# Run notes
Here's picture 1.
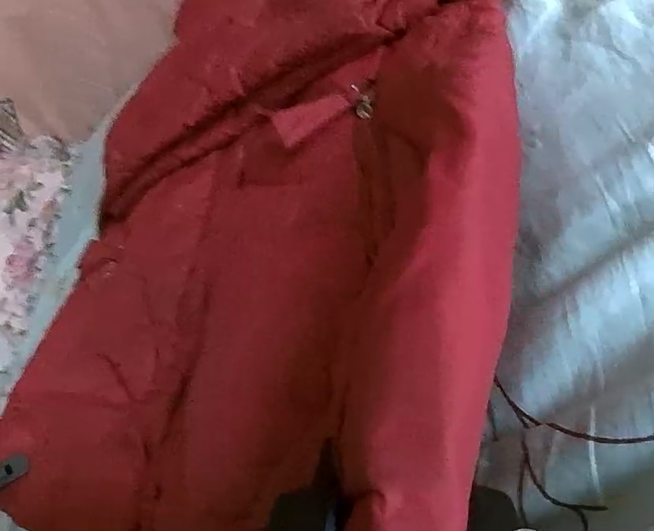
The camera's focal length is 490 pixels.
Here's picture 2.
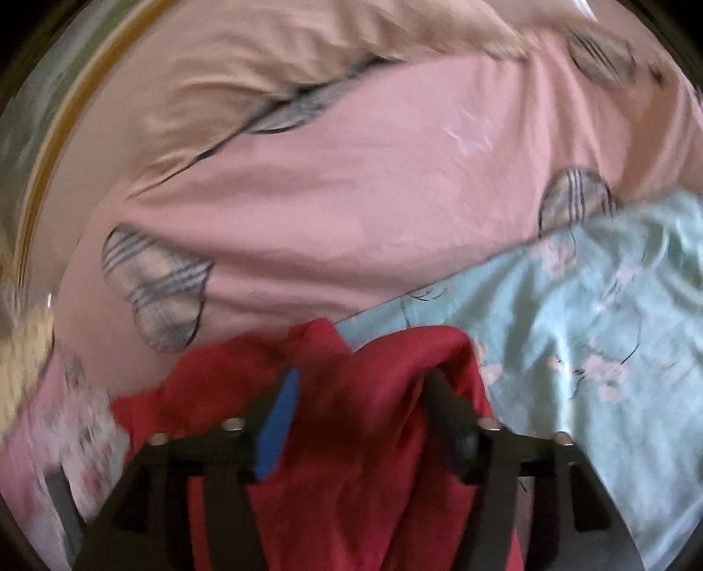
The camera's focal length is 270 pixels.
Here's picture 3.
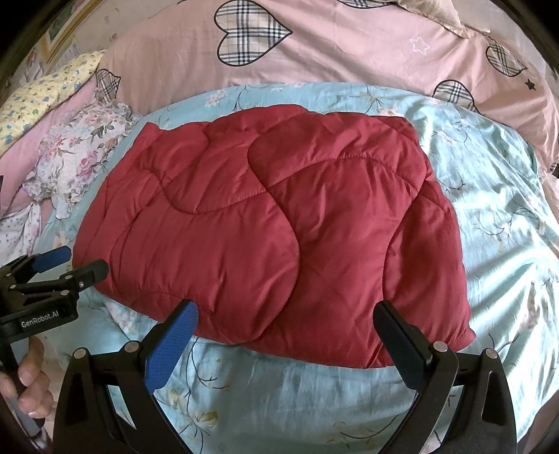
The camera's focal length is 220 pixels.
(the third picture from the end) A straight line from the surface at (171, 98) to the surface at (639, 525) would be 18.1 inches long.
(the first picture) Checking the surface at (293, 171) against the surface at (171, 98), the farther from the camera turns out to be the surface at (171, 98).
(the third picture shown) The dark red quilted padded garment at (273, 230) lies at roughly 6.3 inches from the camera.
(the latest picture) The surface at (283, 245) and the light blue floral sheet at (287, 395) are 5.4 inches apart.
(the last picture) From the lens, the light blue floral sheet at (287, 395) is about 6.2 inches away.
